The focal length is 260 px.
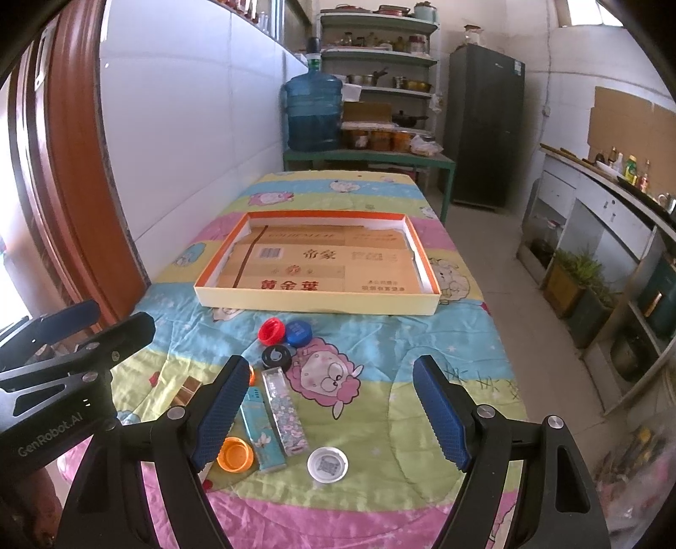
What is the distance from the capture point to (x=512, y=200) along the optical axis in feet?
6.256

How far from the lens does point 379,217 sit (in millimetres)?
460

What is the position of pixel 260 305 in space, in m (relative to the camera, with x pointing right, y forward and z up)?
(-0.087, 0.302, -0.020)

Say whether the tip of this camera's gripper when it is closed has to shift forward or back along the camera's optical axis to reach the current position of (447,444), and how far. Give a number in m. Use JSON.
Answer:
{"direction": "back", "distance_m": 0.058}

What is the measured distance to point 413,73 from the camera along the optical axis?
1.673 meters

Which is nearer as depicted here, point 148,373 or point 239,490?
point 239,490

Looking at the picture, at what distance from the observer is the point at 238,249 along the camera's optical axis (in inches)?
15.73

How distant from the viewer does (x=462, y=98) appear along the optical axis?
1435 millimetres

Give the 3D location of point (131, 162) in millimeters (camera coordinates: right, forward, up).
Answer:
(-302, 266, 189)

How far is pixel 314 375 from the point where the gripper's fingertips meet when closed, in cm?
12.3

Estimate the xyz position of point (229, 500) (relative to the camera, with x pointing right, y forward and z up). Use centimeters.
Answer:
(-8.3, 14.3, -16.7)

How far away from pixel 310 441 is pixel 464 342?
0.648ft

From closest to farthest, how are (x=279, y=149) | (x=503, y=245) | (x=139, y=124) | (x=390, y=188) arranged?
(x=139, y=124)
(x=390, y=188)
(x=279, y=149)
(x=503, y=245)

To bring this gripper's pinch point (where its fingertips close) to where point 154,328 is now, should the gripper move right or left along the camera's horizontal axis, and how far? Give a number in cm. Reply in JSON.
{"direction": "left", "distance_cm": 10.3}

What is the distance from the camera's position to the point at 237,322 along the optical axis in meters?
0.291

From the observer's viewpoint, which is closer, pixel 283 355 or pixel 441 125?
pixel 283 355

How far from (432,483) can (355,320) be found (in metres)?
0.193

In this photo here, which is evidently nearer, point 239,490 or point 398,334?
point 239,490

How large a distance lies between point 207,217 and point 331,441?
20.34 inches

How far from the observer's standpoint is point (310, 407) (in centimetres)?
21.6

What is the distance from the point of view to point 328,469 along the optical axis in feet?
0.556

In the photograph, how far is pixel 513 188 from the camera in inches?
72.86

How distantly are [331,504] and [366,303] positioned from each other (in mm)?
210

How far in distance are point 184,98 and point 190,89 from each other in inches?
1.20

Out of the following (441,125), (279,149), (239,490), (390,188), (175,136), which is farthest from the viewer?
(441,125)

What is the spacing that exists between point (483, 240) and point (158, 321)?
1.810 m

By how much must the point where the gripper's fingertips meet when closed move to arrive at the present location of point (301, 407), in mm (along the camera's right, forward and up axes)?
(-30, 86, -69)
